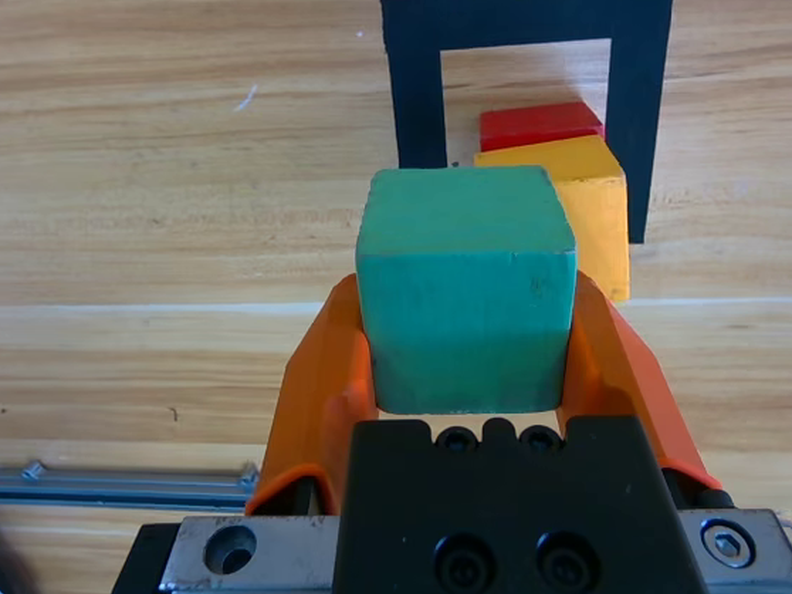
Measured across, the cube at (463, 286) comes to 4.1 cm.
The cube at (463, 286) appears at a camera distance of 10.6 cm.
